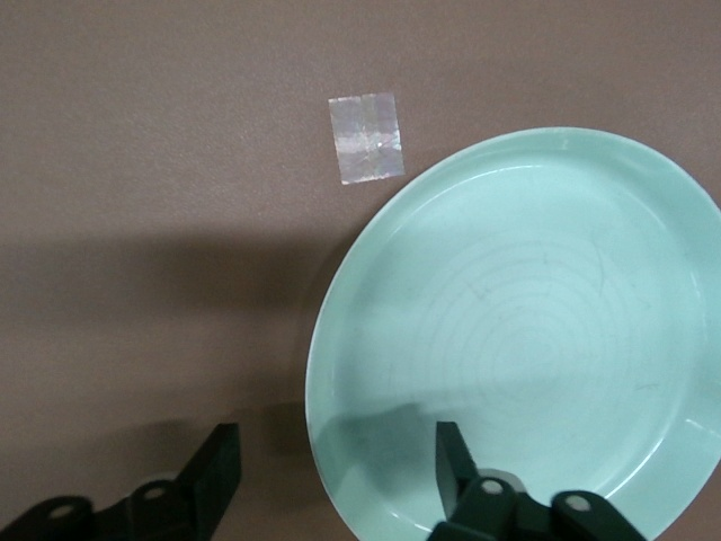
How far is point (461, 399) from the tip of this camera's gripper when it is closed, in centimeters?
5.1

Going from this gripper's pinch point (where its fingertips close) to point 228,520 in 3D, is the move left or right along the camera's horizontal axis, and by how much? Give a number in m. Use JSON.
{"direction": "left", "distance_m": 0.042}

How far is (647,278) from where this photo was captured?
0.589 feet

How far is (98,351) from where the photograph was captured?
0.14 m

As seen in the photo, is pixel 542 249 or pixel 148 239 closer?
pixel 148 239

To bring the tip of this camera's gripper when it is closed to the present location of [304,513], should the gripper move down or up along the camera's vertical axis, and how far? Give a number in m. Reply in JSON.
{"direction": "down", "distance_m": 0.032}

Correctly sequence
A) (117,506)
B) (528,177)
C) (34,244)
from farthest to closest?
(528,177), (34,244), (117,506)

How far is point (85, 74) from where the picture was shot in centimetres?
13.1

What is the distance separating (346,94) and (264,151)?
34mm

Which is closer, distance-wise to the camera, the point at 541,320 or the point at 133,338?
the point at 133,338

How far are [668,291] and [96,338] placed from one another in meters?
0.22

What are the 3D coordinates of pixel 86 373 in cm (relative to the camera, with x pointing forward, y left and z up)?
(14.5, 9.3, -3.3)

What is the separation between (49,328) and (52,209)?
0.04 metres

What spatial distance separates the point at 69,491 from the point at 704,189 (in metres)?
0.27

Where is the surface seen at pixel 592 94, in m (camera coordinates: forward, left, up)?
(0.163, -0.086, 0.068)

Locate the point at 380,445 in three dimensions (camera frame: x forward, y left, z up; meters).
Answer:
(0.169, -0.006, -0.066)

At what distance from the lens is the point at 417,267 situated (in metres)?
0.16

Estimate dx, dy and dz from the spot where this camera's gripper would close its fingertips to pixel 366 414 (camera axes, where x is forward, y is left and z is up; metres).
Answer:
(0.001, -0.011, 0.010)

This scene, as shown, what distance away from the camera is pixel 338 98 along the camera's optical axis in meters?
0.15

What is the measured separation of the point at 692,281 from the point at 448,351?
109 millimetres

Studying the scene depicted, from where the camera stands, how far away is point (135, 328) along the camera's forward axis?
146 mm

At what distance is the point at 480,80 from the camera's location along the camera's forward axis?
154 millimetres

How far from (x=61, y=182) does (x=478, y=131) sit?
0.14 m

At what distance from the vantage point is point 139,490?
111 millimetres

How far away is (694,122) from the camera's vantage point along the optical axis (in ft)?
0.57

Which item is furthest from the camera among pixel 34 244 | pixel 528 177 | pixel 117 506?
pixel 528 177

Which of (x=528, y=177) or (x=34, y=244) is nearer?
(x=34, y=244)
